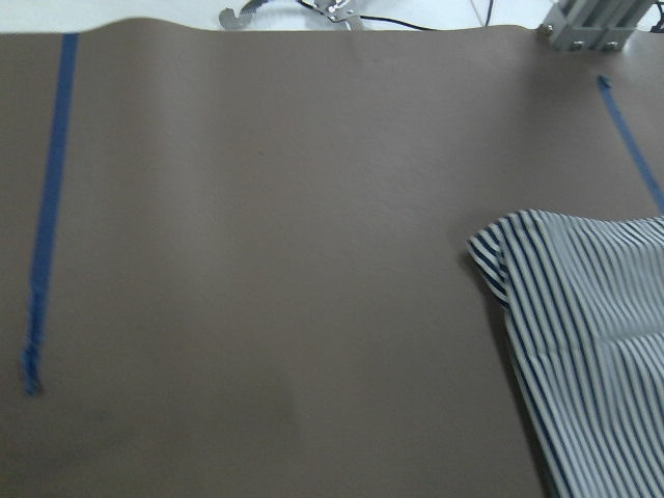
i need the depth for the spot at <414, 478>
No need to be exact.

The spot at <414, 478> sits about 9in away.

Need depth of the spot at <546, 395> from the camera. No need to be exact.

Depth: 10in.

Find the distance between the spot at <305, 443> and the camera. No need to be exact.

About 9in from the camera.

